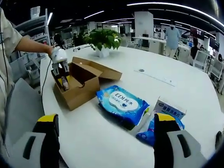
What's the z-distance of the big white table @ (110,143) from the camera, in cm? Approximately 19.7 cm.
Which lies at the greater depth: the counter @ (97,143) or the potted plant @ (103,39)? The potted plant.
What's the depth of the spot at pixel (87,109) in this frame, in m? Approximately 0.303 m.
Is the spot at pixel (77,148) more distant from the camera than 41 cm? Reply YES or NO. NO.
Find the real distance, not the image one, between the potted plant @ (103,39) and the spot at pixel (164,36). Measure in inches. Approximately 203.2 in.
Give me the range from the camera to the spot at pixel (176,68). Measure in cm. Approximately 58.8 cm.
